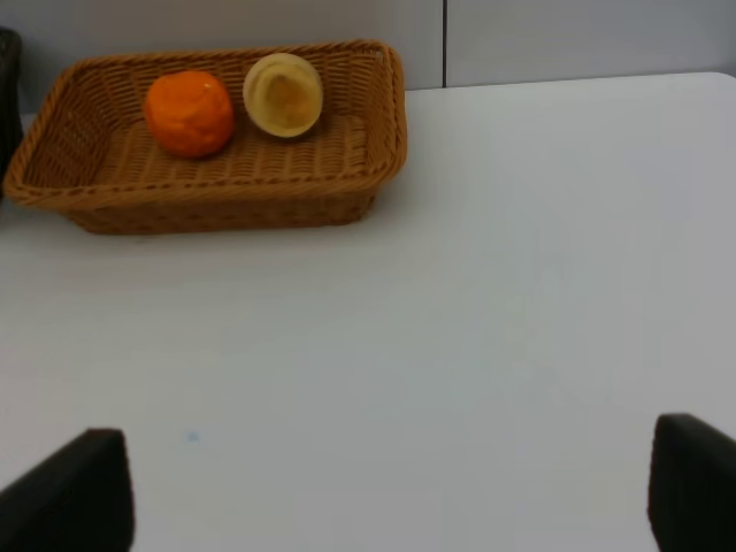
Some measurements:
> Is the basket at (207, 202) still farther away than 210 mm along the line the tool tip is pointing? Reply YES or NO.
YES
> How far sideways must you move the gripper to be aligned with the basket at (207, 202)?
left 115 mm
